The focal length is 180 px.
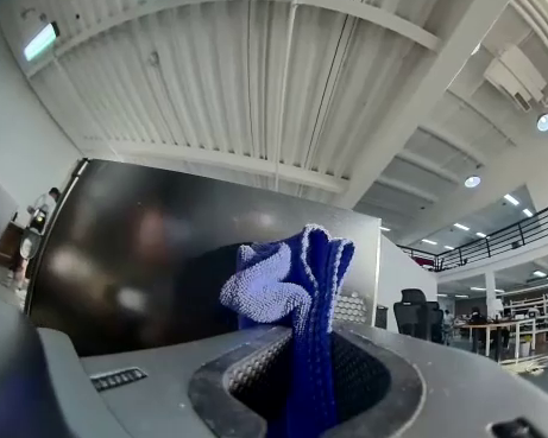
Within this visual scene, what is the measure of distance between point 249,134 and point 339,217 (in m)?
2.362

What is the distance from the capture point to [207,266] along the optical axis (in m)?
0.123

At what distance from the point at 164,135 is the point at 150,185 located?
3.146 m

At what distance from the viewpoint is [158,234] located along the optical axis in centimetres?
13.3

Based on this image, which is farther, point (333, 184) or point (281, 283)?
point (333, 184)

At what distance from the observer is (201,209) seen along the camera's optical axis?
0.471ft

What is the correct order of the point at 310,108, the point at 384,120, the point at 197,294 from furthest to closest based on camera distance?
the point at 310,108 → the point at 384,120 → the point at 197,294

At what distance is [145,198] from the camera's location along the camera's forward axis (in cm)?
14.7

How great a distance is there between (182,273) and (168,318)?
32 mm

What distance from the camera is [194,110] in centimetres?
205.2

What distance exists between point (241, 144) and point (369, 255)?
2.553m

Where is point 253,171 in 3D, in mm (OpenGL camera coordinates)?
(-296, 676, -2563)

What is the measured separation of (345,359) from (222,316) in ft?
0.260

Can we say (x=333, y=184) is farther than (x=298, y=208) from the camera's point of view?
Yes

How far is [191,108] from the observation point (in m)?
2.021

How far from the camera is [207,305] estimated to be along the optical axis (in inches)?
4.39

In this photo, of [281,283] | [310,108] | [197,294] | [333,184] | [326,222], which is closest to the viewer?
[281,283]

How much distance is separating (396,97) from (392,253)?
3833mm

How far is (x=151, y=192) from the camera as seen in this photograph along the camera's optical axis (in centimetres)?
15.0

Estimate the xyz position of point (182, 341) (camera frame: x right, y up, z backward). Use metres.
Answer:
(-0.064, -0.078, -0.101)

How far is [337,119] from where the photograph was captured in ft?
5.523

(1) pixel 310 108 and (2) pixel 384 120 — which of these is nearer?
(2) pixel 384 120

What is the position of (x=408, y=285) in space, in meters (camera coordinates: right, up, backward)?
(3.337, -1.679, -3.524)
